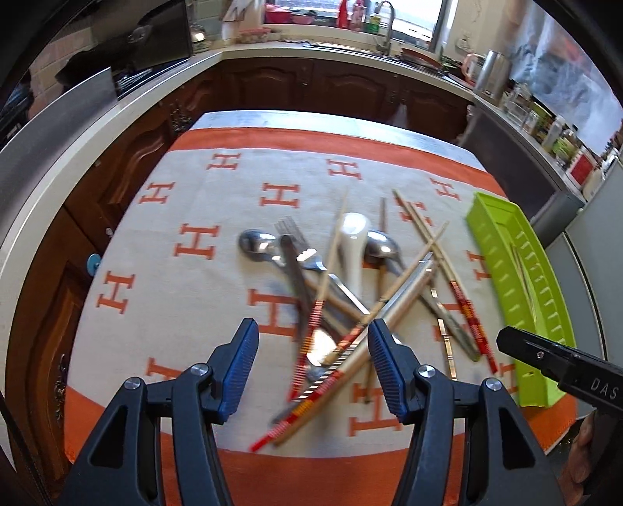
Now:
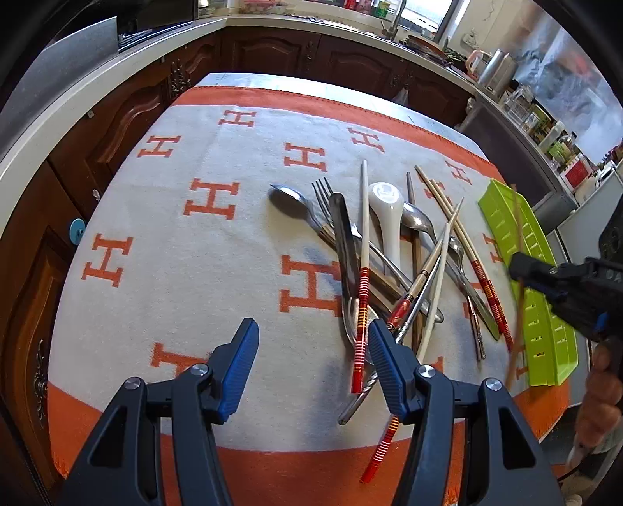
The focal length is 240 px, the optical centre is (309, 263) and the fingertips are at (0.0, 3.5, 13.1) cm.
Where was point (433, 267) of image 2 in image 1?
[394, 293]
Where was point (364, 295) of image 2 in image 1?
[315, 324]
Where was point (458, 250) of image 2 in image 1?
[431, 272]
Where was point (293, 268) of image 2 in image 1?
[258, 300]
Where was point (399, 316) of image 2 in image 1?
[349, 341]
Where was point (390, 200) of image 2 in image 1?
[353, 231]
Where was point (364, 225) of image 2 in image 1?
[329, 257]
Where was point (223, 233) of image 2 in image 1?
[204, 271]
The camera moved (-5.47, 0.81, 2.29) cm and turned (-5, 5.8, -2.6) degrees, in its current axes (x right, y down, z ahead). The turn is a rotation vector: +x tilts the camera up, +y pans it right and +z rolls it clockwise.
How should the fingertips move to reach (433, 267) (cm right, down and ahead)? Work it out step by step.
Same point in image 1: (394, 293)
Lens distortion: too large to triangulate
Estimated depth: about 19.3 cm
Right of the camera: about 10.9 cm
Down from the camera: about 0.4 cm
From the fingertips = (right, down, depth) - fingertips = (10.9, 0.4, 19.3) - (0.0, 3.5, 13.1) = (10.9, -3.1, 6.2) cm
Between the fingers? no
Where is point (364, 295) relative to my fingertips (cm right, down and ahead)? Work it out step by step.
Same point in image 1: (315, 324)
Lens distortion: small
Corrected for the turn = (315, 324) rotated by (5, -5.8, 2.6) degrees = (289, 302)
Shift in x = 289 - 364 = -75 px
Pixels from centre = 289 - 309 = -20 px
Depth = (focal length * move right - pixels from centre * move ahead) / shift = (240 * (-5.47) - (-20) * 2.29) / (-75) = (-1312.8 - (-45.8)) / (-75) = -1267 / (-75) = 16.9 cm
Right of the camera = (x - centre x) * depth / focal length = (364 - 309) * 16.9 / 240 = 3.9 cm
Down from the camera = (y - centre y) * depth / focal length = (295 - 263) * 16.9 / 240 = 2.3 cm
From the fingertips = (right, down, depth) - fingertips = (3.9, 2.3, 16.9) - (0.0, 3.5, 13.1) = (3.9, -1.2, 3.8) cm
Between the fingers? no
